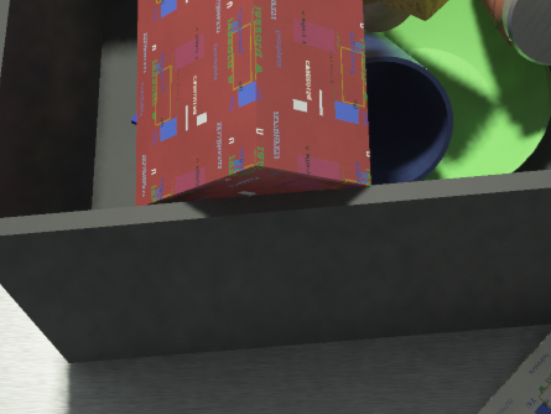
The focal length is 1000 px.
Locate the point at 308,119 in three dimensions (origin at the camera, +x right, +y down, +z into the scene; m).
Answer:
(0.015, -0.039, 0.441)

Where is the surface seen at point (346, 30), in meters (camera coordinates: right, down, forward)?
(0.033, -0.083, 0.467)

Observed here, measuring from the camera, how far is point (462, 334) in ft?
1.959

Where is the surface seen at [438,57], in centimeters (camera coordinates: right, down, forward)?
(11.3, -10.3, 68.6)

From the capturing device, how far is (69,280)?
51.4 centimetres

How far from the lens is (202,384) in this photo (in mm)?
601

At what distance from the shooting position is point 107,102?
0.705m

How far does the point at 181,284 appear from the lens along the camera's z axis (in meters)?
0.523

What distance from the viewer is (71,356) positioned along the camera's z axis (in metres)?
0.608

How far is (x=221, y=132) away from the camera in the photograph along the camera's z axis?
1.448ft

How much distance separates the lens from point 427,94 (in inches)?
23.30

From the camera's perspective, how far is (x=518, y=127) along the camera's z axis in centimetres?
64.0
